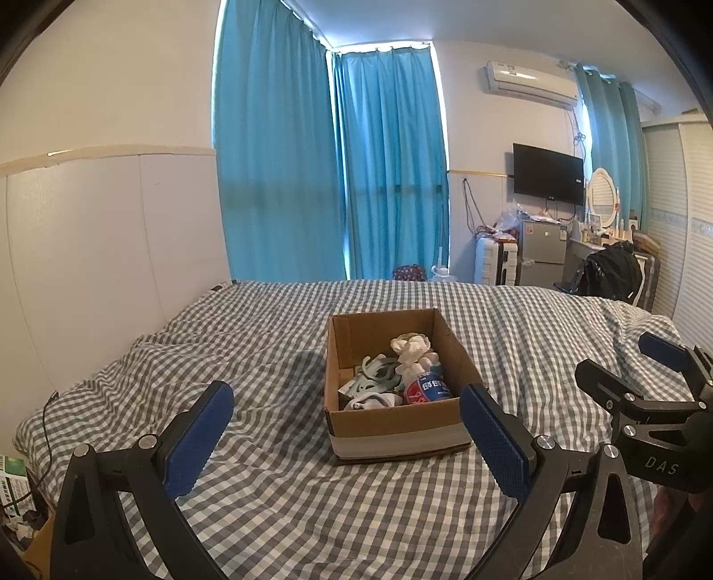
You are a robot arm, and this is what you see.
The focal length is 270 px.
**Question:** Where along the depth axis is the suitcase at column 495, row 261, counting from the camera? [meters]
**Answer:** 1.668 m

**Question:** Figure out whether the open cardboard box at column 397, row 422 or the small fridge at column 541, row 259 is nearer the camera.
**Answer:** The open cardboard box

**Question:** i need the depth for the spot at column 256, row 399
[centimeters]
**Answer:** 39.3 cm

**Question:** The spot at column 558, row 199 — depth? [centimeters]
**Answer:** 162.5 cm

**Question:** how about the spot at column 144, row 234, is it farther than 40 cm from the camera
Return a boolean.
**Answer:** True

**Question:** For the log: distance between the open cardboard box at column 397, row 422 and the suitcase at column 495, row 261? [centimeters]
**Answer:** 175.9 cm

